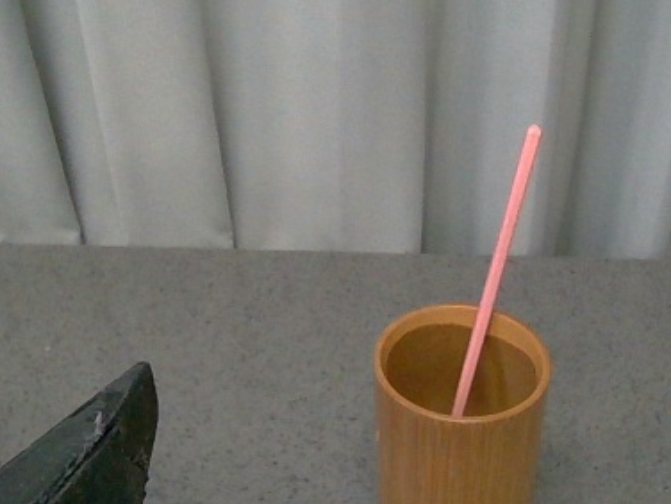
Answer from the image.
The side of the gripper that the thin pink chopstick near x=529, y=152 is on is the right.
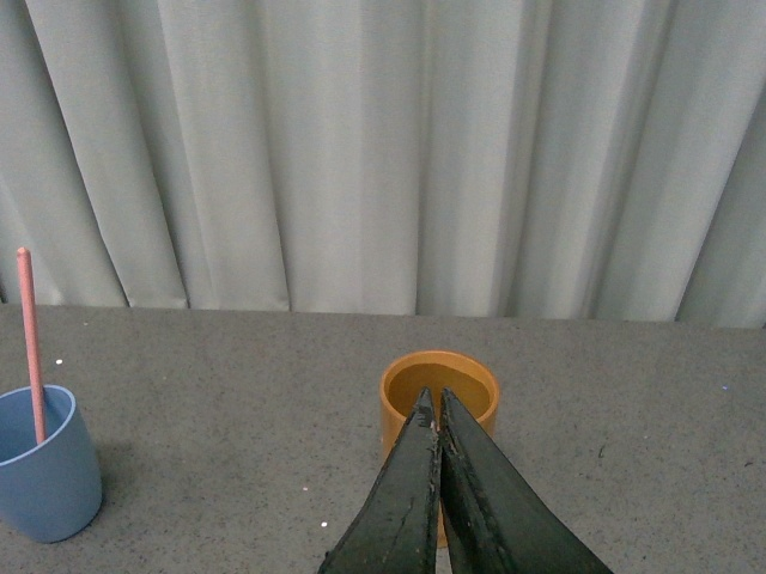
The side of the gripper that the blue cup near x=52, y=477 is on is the left.
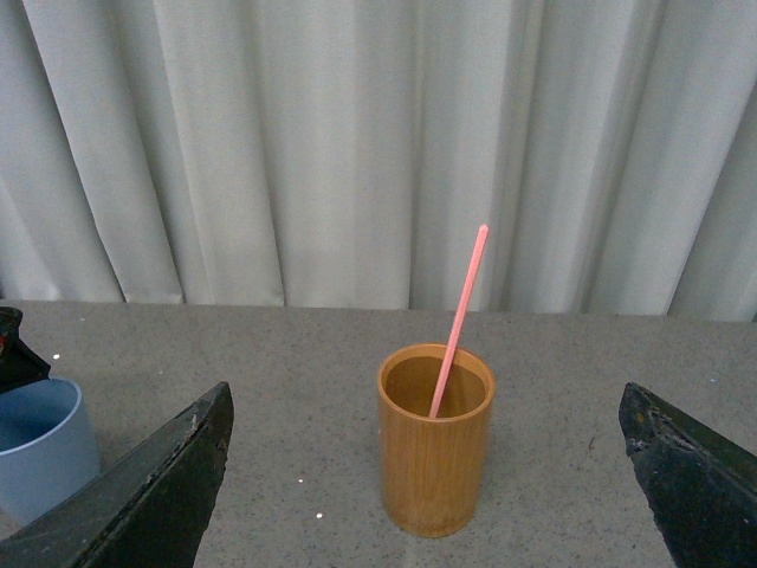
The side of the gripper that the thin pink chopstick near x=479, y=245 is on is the right.
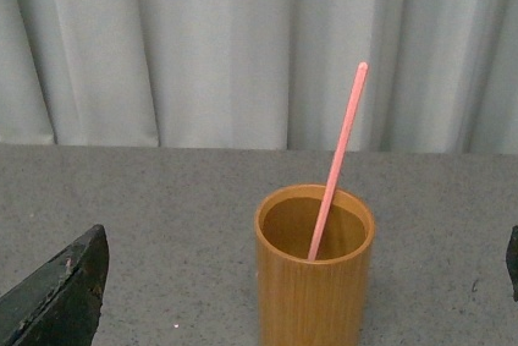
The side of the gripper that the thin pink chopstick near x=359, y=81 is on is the right.
